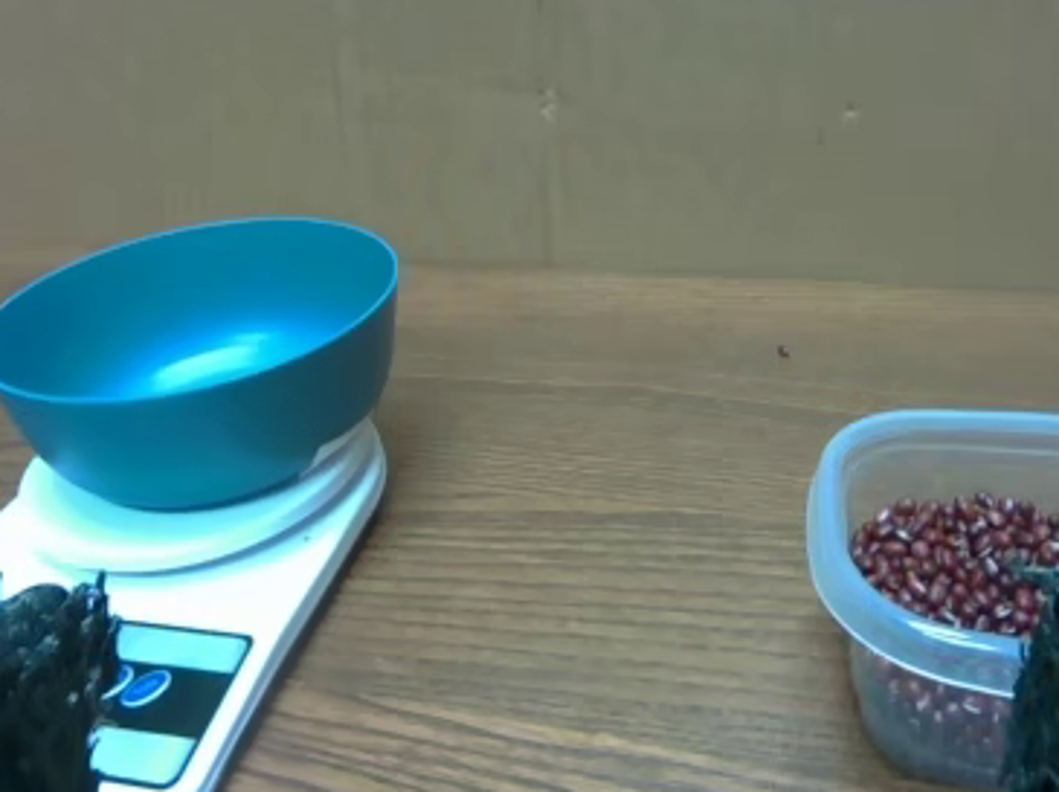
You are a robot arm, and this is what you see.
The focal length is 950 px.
Imagine wiping the image blank with a sideways stroke beginning at the left border. Does the white scale at (x=219, y=572) vanish ahead of the centre point?
(a) yes
(b) no
Answer:
(a)
If the white scale at (x=219, y=572) is the target, which direction of camera turn would correct the aim, left or right?
(a) right
(b) left
Answer:
(b)
